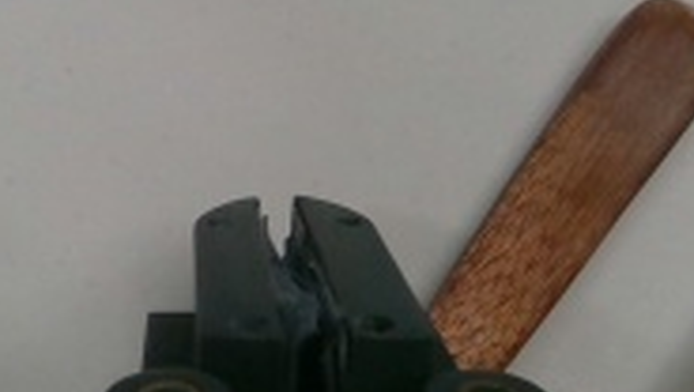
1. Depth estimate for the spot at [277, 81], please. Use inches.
5.1 inches.
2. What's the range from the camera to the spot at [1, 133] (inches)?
4.9 inches.
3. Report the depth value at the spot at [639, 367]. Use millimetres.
120 millimetres.
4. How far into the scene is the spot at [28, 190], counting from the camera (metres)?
0.121 metres.
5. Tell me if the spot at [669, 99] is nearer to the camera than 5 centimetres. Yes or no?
No.
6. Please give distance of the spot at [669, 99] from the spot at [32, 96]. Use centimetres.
9.6 centimetres.
